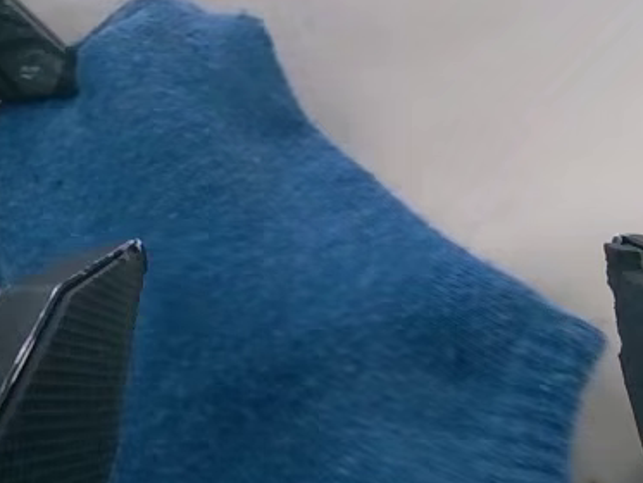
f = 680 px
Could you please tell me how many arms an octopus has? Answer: Eight arms
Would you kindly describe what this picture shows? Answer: A piece of fuzzy blue fabric lies on a pale surface, with dark gripper fingers at the left and right edges and another dark object in the top left corner.
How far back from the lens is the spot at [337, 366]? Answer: 12.3 cm.
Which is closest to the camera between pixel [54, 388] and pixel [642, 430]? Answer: Pixel [54, 388].
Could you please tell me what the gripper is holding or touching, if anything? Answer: The gripper's jaws are open and don't appear to be gripping anything.
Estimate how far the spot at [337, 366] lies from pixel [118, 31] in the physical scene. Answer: 10.6 cm.
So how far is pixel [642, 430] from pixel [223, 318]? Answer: 6.9 cm.
